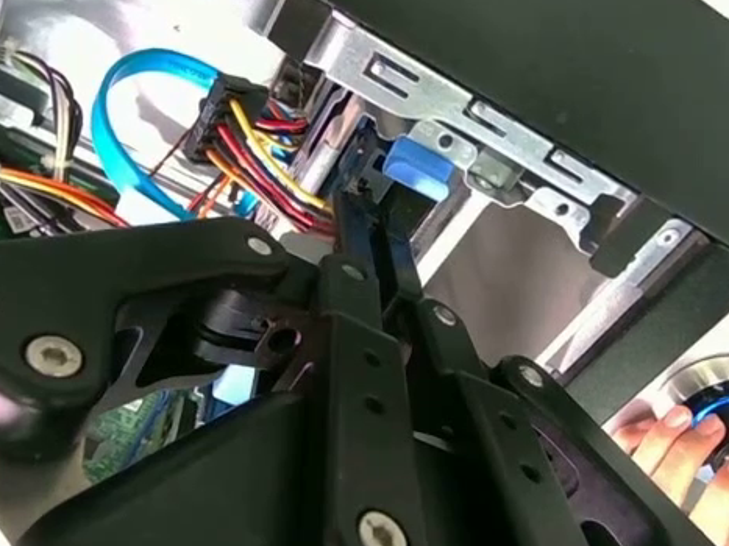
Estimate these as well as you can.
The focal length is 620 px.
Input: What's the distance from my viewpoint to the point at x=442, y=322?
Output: 132 millimetres.
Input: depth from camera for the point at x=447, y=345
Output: 121 millimetres.
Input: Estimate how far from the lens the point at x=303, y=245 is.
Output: 155 millimetres.
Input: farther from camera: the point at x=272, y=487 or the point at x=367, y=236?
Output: The point at x=367, y=236.
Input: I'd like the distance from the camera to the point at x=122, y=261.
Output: 89 millimetres.
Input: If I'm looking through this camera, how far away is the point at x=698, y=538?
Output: 95 millimetres.
